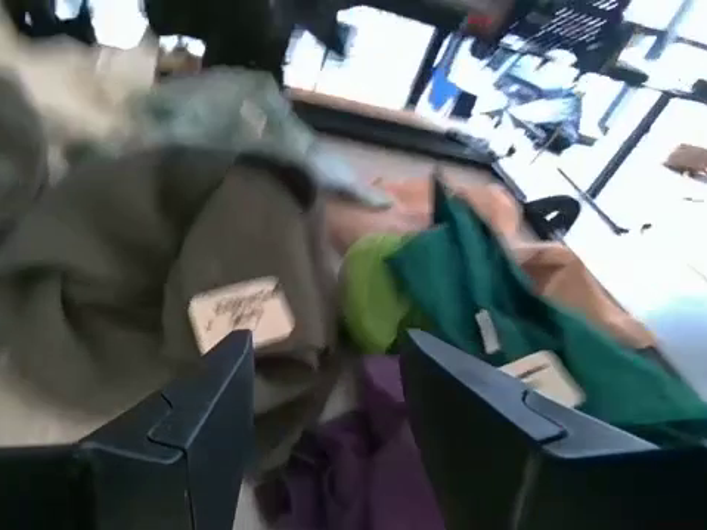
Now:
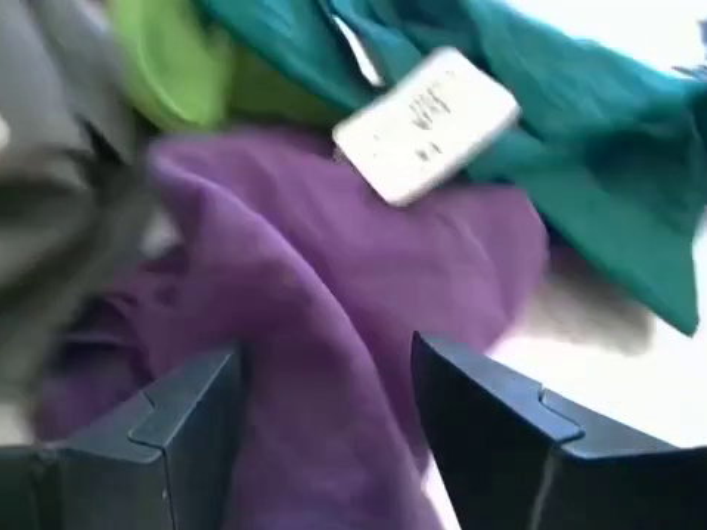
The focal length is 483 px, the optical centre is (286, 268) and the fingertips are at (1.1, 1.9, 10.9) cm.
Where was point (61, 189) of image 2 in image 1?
[308, 366]
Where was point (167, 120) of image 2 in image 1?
[365, 342]
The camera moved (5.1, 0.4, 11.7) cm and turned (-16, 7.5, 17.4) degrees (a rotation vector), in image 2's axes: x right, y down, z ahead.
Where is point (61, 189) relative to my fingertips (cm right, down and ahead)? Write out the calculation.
Same point in image 1: (308, 366)
Lens distortion: small
With the camera's turn undone = (308, 366) rotated by (16, -7.5, -17.4) degrees = (253, 230)
Shift in x = 253 - 61 = 192 px
Pixels from centre = 253 - 286 = -33 px
Depth = (focal length * move right - pixels from centre * move ahead) / shift = (483 * 5.1 - (-33) * 11.7) / 192 = (2463.3 - (-386.1)) / 192 = 2849.4 / 192 = 14.8 cm
Right of the camera = (x - centre x) * depth / focal length = (61 - 286) * 14.8 / 483 = -6.9 cm
Down from the camera = (y - centre y) * depth / focal length = (189 - 268) * 14.8 / 483 = -2.4 cm
Offset = (right, down, depth) - fingertips = (-6.9, -2.4, 14.8) - (1.1, 1.9, 10.9) = (-8.0, -4.3, 3.9) cm
Would the fingertips close on that exact spot? no
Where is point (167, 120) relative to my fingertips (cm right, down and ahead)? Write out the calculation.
Same point in image 1: (365, 342)
Lens distortion: small
With the camera's turn undone = (365, 342) rotated by (16, -7.5, -17.4) degrees = (300, 191)
Shift in x = 300 - 167 = 133 px
Pixels from centre = 300 - 286 = 14 px
Depth = (focal length * move right - pixels from centre * move ahead) / shift = (483 * 5.1 - 14 * 11.7) / 133 = (2463.3 - 163.8) / 133 = 2299.5 / 133 = 17.3 cm
Right of the camera = (x - centre x) * depth / focal length = (167 - 286) * 17.3 / 483 = -4.3 cm
Down from the camera = (y - centre y) * depth / focal length = (120 - 268) * 17.3 / 483 = -5.3 cm
Offset = (right, down, depth) - fingertips = (-4.3, -5.3, 17.3) - (1.1, 1.9, 10.9) = (-5.4, -7.2, 6.4) cm
Would the fingertips close on that exact spot? no
